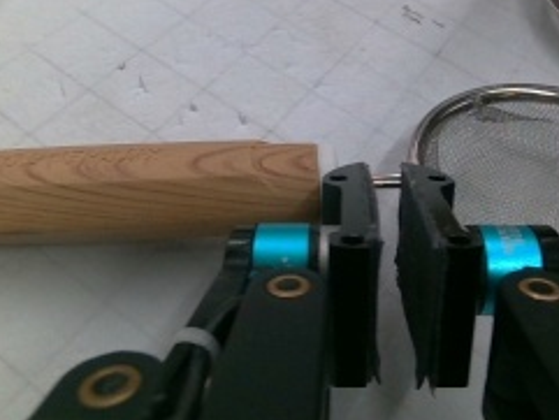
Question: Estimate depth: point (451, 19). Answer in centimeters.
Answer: about 16 cm

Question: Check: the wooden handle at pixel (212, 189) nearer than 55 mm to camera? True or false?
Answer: false

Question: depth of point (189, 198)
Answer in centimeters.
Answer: about 10 cm

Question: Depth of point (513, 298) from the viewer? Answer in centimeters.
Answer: about 6 cm

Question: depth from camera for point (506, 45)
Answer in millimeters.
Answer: about 161 mm

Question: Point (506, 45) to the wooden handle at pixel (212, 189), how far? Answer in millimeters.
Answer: about 119 mm

